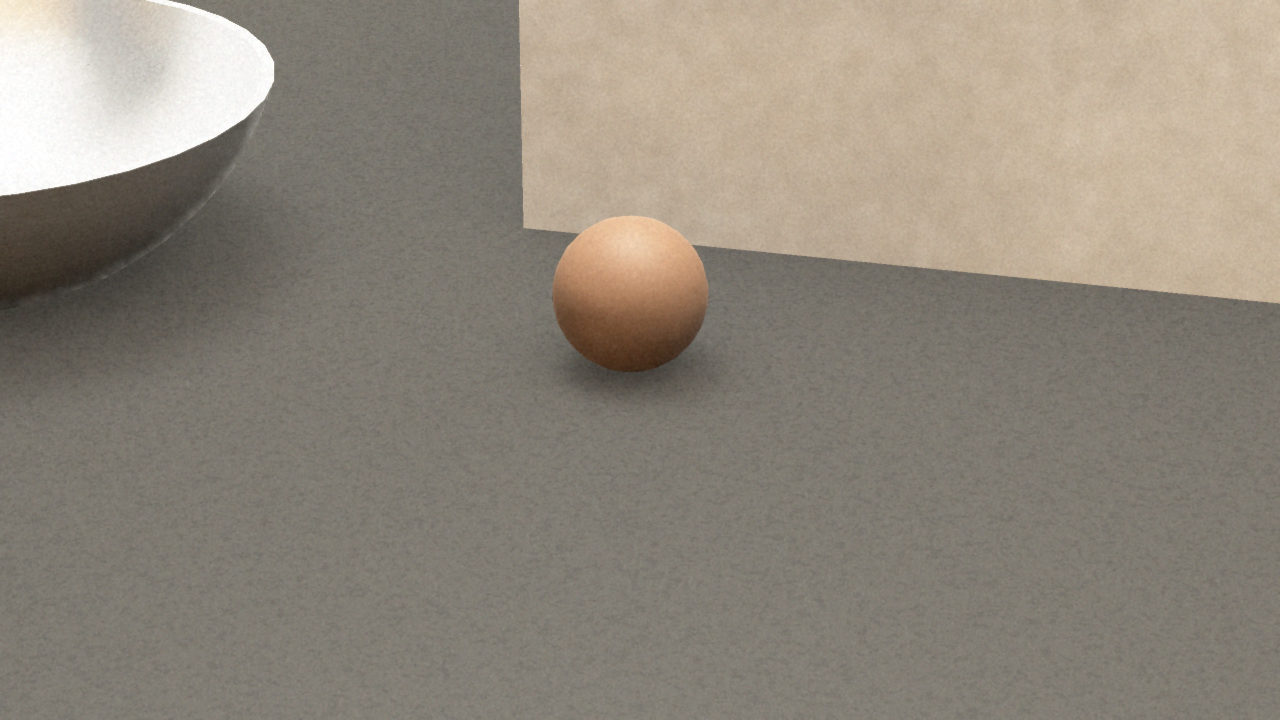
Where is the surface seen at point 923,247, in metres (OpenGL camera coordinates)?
(0.072, 0.029, -0.738)

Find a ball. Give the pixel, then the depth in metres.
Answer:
[630, 293], 0.663 metres

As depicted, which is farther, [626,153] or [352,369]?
[626,153]

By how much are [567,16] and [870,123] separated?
0.268 ft

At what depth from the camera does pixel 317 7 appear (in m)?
0.931

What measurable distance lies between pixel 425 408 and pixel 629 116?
0.116m

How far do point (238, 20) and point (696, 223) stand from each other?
0.758ft

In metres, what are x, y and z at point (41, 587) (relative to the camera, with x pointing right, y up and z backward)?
(-0.122, -0.047, -0.594)

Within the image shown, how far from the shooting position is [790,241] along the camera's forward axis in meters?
0.747

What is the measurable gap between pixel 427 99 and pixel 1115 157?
228 millimetres

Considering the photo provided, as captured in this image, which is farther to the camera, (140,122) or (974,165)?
(140,122)

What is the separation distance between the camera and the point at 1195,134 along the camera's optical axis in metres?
0.708

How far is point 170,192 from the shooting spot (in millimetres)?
692

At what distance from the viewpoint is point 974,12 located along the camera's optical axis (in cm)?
70.9

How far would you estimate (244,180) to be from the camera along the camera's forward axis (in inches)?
31.34

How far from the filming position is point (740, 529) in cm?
61.5

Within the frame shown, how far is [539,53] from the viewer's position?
0.743 meters

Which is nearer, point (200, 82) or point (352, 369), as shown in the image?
point (352, 369)
